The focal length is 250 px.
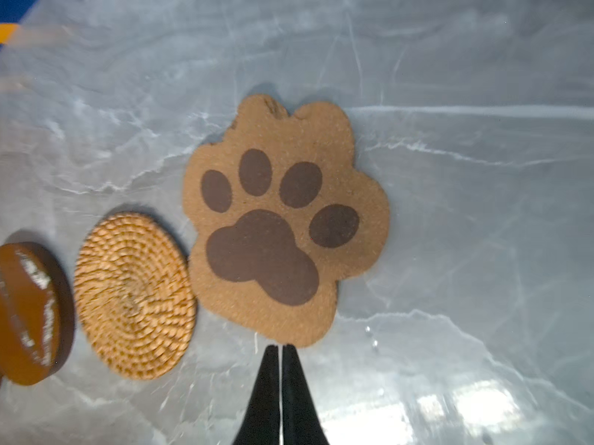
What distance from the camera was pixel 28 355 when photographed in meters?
0.191

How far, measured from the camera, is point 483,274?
0.116 m

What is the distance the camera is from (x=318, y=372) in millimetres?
139

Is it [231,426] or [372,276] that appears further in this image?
[231,426]

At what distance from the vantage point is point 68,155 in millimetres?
186

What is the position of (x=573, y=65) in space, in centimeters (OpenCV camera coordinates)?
(11.0, -5.9, 10.4)

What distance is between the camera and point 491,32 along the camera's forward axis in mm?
110

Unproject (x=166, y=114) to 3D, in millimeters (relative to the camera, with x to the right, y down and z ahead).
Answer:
(-86, -67, 158)

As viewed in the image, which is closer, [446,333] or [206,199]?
[446,333]

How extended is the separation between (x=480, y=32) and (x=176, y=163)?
171mm

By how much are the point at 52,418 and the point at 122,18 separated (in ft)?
0.995

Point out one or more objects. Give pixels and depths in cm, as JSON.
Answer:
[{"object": "paw coaster", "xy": [284, 231], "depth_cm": 13.4}]

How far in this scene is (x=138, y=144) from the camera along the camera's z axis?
0.166 metres

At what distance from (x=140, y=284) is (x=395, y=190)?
0.548 feet

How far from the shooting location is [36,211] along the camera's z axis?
7.83 inches

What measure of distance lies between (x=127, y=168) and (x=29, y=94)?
0.419 ft

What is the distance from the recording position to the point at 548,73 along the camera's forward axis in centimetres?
10.6

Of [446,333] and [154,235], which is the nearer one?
[446,333]
